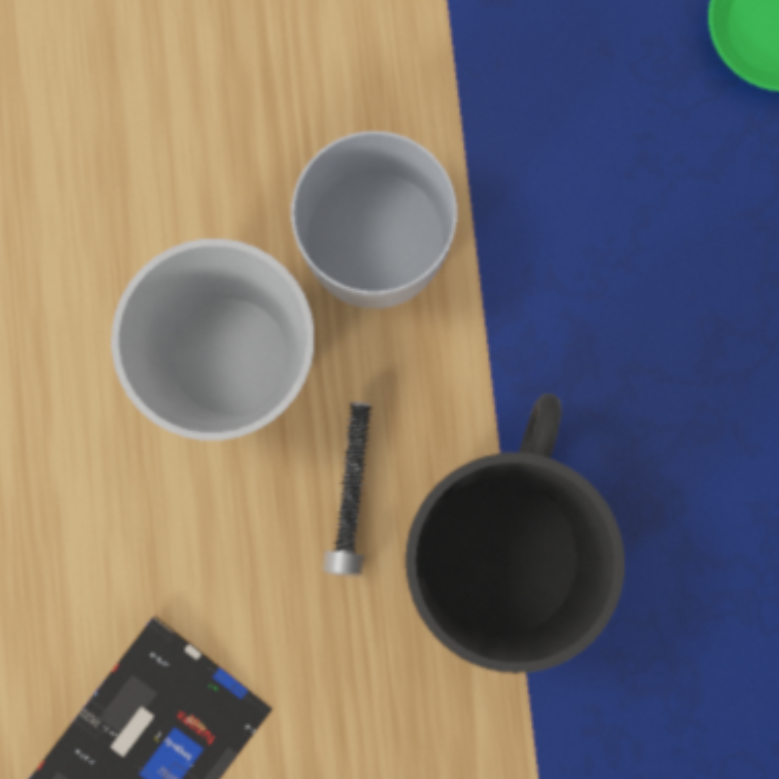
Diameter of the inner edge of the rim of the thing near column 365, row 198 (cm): 6.9
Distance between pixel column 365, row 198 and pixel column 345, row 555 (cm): 16.7
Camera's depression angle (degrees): 86
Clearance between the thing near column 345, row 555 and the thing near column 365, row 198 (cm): 4.5
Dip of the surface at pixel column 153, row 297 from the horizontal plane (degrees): 80
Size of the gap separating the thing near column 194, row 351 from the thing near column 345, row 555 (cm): 2.9
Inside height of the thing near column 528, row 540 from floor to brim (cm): 9.5
